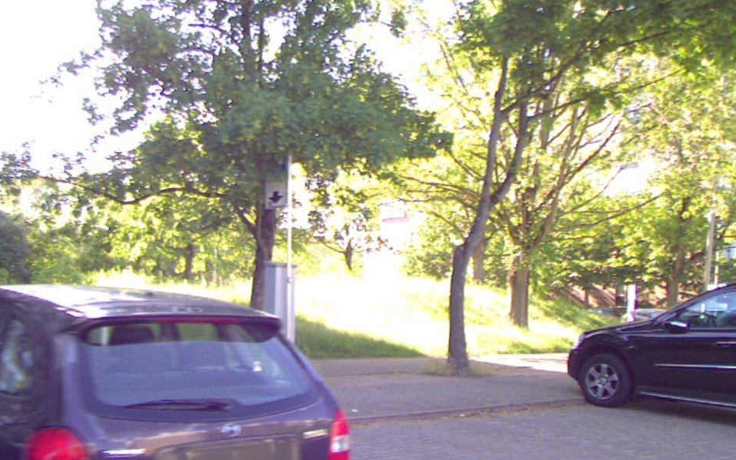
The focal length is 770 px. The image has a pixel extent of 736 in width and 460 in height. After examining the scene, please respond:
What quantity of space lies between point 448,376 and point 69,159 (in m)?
9.83

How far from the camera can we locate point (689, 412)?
10375 mm

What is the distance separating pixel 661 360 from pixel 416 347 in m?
7.69

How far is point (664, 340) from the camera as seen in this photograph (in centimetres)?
1047

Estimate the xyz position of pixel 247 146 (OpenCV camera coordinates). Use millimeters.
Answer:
(-1659, -1091, 10424)

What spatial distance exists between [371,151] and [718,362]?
4.98 meters

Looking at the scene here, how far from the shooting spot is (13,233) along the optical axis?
31.0 m

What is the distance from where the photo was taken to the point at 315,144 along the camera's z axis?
38.9 ft

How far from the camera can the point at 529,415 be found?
9331 millimetres

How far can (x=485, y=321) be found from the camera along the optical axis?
23.7 meters

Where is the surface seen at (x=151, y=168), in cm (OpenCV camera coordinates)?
(-393, -109, 1372)

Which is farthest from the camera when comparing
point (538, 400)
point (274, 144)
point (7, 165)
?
point (7, 165)

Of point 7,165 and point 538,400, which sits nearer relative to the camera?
point 538,400

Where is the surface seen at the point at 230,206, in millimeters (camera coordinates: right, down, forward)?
(-3039, -516, 16785)

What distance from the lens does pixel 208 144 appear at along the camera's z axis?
11.5 metres

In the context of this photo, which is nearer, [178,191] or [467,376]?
[467,376]

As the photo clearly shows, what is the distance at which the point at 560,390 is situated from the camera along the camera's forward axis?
11.2 meters

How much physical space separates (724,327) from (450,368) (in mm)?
4403

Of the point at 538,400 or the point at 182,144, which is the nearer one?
the point at 538,400

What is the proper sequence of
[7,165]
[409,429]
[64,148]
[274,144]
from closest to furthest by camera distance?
[409,429] → [274,144] → [7,165] → [64,148]

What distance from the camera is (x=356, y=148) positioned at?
36.1 ft

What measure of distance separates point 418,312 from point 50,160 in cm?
1159

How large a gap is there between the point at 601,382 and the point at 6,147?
12702 mm
